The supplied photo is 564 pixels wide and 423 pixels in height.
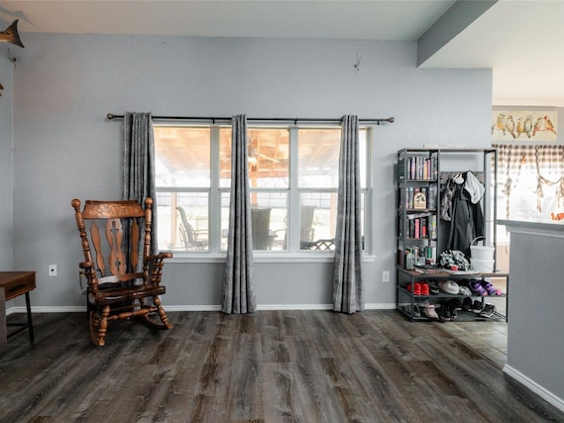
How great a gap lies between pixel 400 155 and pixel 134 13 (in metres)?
3.01

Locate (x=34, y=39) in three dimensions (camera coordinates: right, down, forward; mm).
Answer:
(-2590, -1802, 3378)

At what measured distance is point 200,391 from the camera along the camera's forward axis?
205 centimetres

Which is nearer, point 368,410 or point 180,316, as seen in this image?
point 368,410

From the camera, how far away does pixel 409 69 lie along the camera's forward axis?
3.71 meters

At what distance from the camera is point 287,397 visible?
200 cm

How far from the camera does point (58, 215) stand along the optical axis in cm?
344

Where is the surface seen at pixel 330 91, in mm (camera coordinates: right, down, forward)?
(522, -1301, 3640)

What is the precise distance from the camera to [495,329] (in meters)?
3.26

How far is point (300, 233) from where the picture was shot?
377 cm

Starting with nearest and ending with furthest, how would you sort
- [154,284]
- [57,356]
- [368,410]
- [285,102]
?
[368,410], [57,356], [154,284], [285,102]

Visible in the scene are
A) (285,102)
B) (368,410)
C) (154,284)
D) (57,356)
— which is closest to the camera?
(368,410)

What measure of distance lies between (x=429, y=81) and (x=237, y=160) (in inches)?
90.0

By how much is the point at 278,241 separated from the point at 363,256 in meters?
0.95

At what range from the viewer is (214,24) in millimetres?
3291

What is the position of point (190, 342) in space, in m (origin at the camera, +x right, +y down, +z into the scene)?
(-0.77, 1.10, 2.77)

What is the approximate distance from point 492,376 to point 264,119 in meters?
2.93

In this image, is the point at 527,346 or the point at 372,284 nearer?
the point at 527,346

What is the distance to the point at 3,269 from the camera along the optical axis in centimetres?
328

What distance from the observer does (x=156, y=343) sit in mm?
2738

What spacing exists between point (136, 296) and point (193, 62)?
2.45 meters

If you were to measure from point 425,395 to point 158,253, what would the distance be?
2.64 m

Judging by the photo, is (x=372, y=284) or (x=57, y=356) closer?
(x=57, y=356)
